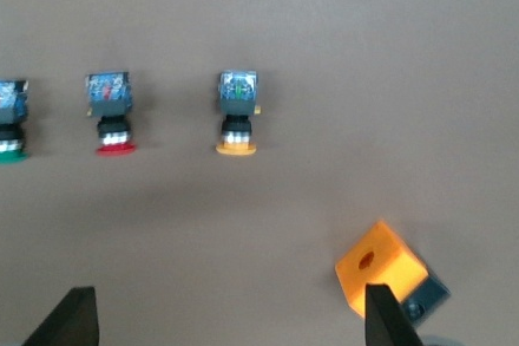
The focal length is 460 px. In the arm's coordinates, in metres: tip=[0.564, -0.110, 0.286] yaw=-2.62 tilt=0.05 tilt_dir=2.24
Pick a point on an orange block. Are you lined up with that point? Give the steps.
Orange block: at (380, 260)
Going straight down, the gripper lands at: (244, 142)
Gap right in the picture ≈ 0.125 m
Gap up in the picture ≈ -0.108 m
Picture right, in the arm's axes = (cos(yaw), sin(yaw)) = (cos(-2.62), sin(-2.62)) = (-0.867, -0.498)
Picture up, in the arm's axes = (-sin(yaw), cos(yaw)) = (0.498, -0.867)
Move = gap right × picture right + gap up × picture up = 0.125 × (-0.867, -0.498) + (-0.108) × (0.498, -0.867) = (-0.162, 0.031) m
New position = tip + move = (0.564, -0.110) + (-0.162, 0.031) = (0.402, -0.079) m
Distance to move = √((-0.162)² + 0.031²) = 0.165 m
Lined up (within 0.02 m)? 0.165 ≥ 0.02, so no
